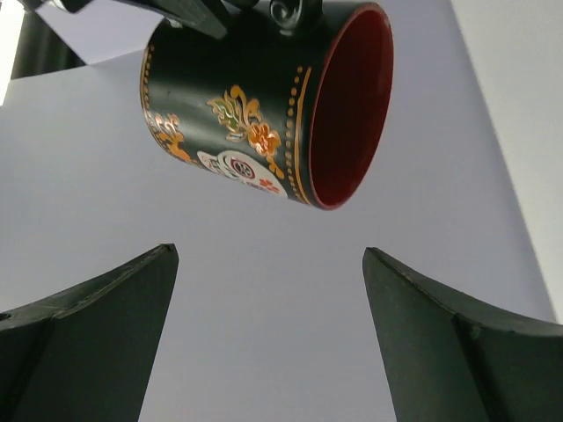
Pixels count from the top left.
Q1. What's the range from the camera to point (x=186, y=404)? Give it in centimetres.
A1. 61.7

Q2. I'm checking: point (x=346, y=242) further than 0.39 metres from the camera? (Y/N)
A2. Y

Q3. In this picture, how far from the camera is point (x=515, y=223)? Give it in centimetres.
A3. 60.4

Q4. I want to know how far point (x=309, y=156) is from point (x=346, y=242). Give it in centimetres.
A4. 52.7

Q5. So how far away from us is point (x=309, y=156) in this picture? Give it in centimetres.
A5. 14.5

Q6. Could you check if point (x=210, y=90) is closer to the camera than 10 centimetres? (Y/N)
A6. N

